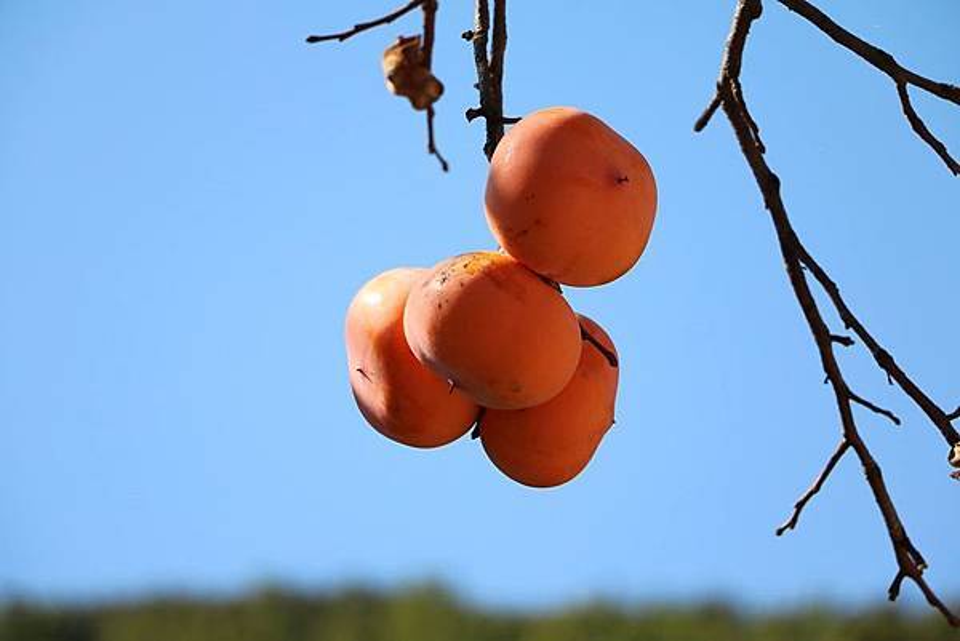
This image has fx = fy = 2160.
From the viewpoint of this photo, the persimmon at (570, 197) is 0.832 metres away.
The real-world distance between the orange persimmon at (397, 370) and the bare branch at (813, 488) is approximately 0.183 metres.
Measured point to point, the cluster of persimmons at (512, 309) and the point at (492, 384) are 0.031 metres apart.
In this image, the depth of the cluster of persimmons is roughly 0.830 metres.
In camera coordinates, the orange persimmon at (397, 370) has a depth of 0.875 metres.
The point at (626, 171) appears at a camera distance of 0.847 metres.
